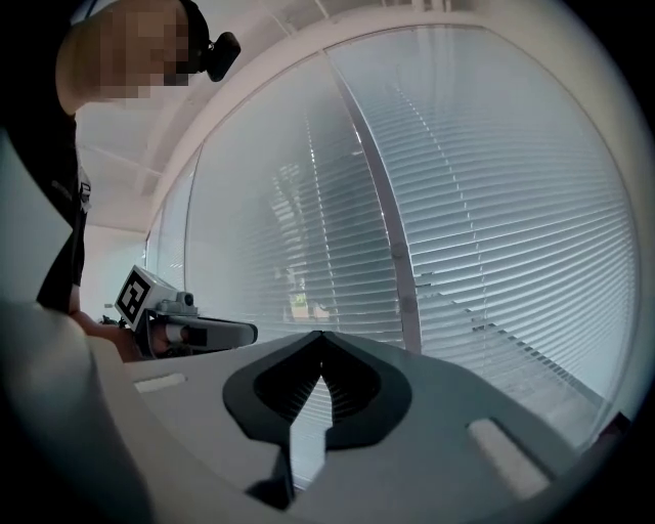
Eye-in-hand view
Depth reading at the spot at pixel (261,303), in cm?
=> 45.9
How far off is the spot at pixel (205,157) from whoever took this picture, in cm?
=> 82.8
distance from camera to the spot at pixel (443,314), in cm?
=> 25.9
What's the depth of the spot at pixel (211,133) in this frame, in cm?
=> 89.0
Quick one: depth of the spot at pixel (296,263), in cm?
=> 41.8
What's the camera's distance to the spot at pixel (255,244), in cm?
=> 48.9
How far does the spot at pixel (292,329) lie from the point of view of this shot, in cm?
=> 40.5
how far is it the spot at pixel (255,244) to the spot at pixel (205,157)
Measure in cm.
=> 100.5
